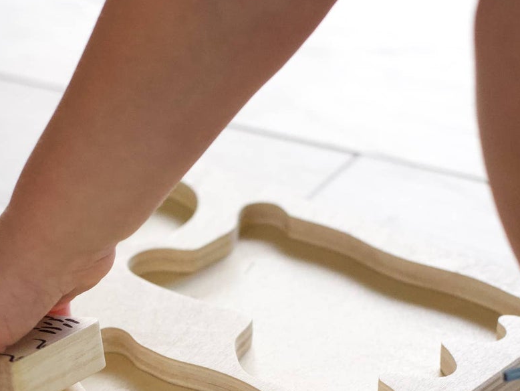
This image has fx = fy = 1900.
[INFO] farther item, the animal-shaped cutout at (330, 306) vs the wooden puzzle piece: the animal-shaped cutout
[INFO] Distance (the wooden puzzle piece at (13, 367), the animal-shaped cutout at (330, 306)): 0.13 metres
